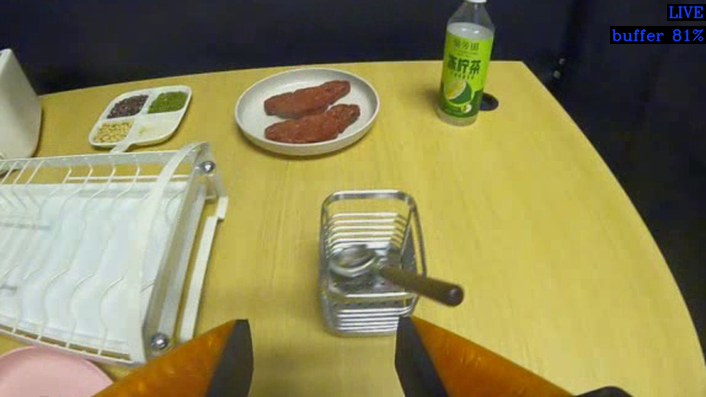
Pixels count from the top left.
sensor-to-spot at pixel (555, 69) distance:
89.0 centimetres
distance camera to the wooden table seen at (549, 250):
39.5 centimetres
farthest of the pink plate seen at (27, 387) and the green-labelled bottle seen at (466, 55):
the green-labelled bottle
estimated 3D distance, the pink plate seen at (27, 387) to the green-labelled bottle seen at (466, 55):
65.3 centimetres
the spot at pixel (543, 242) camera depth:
40.2 centimetres
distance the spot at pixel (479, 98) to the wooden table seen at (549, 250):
26.1 centimetres
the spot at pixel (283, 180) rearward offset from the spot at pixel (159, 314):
20.9 centimetres
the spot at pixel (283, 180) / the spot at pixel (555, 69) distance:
81.0 centimetres
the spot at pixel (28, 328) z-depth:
29.0 centimetres
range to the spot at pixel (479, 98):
52.8 centimetres
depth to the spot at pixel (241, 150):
51.5 centimetres
